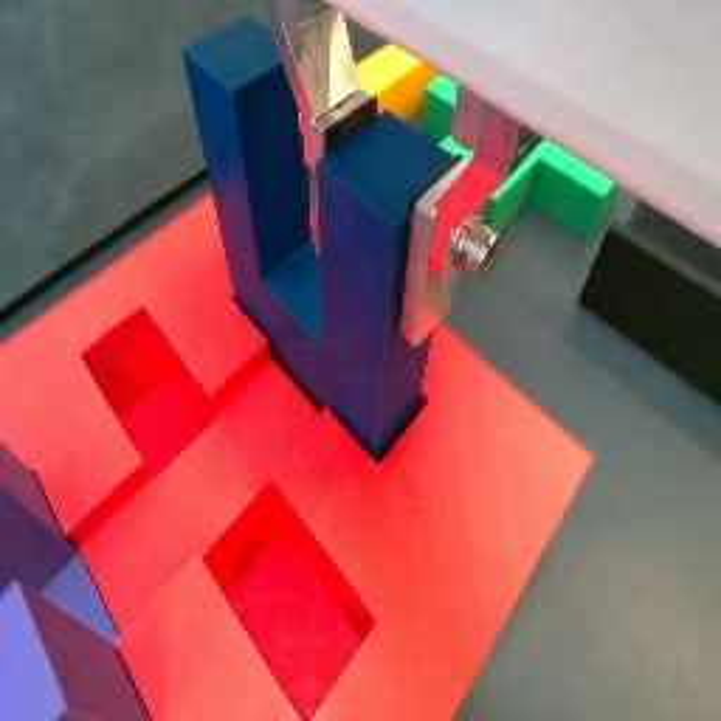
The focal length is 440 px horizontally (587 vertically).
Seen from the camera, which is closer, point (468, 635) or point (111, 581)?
point (468, 635)

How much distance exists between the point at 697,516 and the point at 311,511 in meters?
0.199

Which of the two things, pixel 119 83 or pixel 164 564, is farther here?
pixel 119 83

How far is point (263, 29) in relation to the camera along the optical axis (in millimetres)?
165

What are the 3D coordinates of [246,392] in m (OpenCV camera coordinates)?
(-0.050, 0.010, 0.211)

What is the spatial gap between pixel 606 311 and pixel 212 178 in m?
0.244

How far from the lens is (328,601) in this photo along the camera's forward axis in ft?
0.657

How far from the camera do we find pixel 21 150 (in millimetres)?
297

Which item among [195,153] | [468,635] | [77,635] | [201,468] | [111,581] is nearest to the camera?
[77,635]

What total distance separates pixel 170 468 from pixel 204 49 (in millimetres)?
128

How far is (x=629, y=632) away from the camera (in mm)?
199

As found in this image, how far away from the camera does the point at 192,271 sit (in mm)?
237

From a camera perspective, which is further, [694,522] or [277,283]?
[694,522]

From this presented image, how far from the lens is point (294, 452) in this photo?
0.610 feet

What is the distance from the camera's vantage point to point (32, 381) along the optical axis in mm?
205

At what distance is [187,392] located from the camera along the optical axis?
9.60 inches

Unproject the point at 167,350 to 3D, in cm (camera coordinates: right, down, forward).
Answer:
(-9.6, -0.5, 22.9)

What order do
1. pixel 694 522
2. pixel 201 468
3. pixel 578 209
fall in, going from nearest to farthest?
pixel 201 468 → pixel 694 522 → pixel 578 209

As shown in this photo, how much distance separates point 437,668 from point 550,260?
241 mm

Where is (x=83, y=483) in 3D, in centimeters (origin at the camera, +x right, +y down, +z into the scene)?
(-11.1, 3.7, 18.1)

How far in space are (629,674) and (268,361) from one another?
194 mm

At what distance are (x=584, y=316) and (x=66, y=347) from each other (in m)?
0.302

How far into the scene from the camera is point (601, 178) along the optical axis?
308 mm
